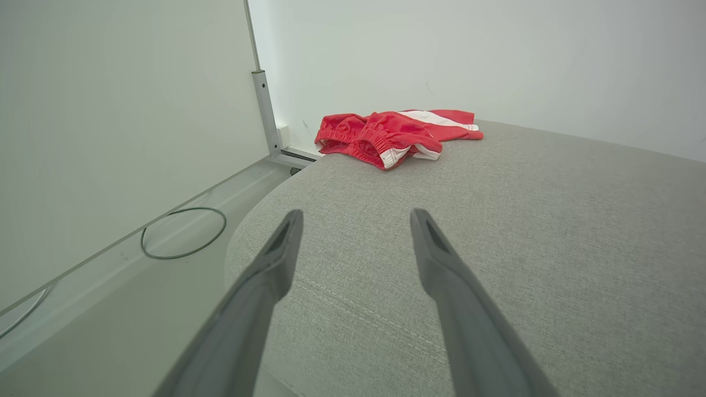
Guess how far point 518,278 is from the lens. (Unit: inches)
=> 8.7 in
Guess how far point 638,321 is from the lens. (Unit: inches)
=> 7.2 in
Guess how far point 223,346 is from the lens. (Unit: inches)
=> 2.2 in
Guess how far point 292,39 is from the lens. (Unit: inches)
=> 33.1 in
